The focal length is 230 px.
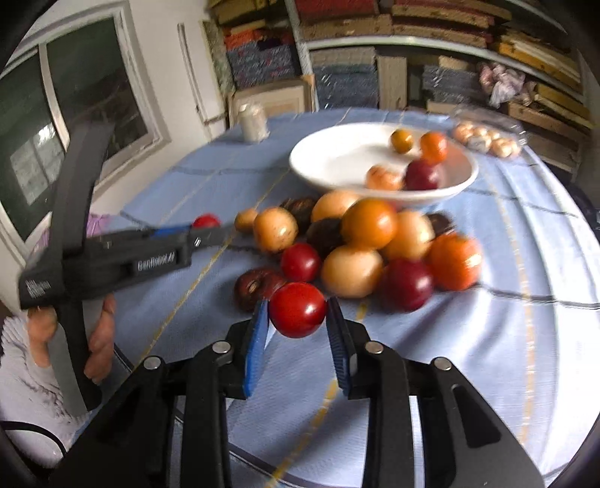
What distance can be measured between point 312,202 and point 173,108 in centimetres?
145.4

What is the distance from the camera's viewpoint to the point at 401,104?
106.2cm

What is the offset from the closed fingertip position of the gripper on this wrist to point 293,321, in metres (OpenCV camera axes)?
(-0.002, -0.001, -0.023)

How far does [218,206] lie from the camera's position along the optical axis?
1.024ft

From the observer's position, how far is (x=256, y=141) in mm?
498

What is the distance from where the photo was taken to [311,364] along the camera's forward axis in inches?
5.53

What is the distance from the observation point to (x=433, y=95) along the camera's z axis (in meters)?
0.892

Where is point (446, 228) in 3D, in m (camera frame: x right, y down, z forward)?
(0.135, -0.017, 0.175)

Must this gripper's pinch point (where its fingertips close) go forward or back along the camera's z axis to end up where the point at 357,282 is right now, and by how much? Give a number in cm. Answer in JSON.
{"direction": "forward", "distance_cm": 2.8}

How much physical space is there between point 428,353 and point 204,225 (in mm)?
210

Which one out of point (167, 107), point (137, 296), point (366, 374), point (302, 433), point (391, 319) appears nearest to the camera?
point (366, 374)

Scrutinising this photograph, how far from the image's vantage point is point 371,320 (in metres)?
0.155

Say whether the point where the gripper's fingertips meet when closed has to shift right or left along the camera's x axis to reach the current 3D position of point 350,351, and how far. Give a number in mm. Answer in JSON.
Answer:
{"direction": "right", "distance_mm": 18}

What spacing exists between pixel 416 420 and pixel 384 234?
0.405 ft

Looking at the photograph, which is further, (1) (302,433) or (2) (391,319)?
(2) (391,319)

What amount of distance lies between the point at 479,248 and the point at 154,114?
1631mm

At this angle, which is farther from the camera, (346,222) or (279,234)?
(279,234)

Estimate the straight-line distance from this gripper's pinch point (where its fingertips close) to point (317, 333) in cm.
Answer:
4.0

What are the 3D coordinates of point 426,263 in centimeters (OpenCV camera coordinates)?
(10.1, 1.3, 15.9)

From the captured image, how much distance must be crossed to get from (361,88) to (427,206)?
4.131 feet

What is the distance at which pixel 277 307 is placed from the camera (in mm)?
110

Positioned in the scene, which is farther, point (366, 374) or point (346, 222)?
point (346, 222)

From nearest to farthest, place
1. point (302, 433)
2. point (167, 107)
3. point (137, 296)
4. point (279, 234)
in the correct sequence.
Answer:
point (302, 433) < point (279, 234) < point (137, 296) < point (167, 107)

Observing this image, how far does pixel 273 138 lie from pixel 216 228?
0.382 m

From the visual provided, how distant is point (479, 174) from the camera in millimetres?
260

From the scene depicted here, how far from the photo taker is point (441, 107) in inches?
35.87

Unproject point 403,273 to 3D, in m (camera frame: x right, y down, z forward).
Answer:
(0.071, 0.017, 0.141)
